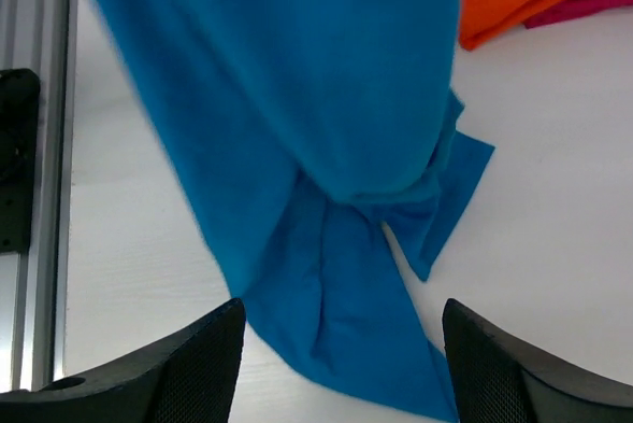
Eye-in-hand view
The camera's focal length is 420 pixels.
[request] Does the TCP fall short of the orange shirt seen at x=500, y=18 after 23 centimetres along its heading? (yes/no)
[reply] yes
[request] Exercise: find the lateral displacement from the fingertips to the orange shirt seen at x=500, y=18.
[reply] My estimate is 15.7 centimetres right.
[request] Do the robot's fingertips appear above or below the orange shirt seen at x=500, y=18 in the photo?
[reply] In the photo, the robot's fingertips are below the orange shirt seen at x=500, y=18.
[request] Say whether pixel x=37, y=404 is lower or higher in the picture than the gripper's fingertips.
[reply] In the picture, pixel x=37, y=404 appears lower than the gripper's fingertips.
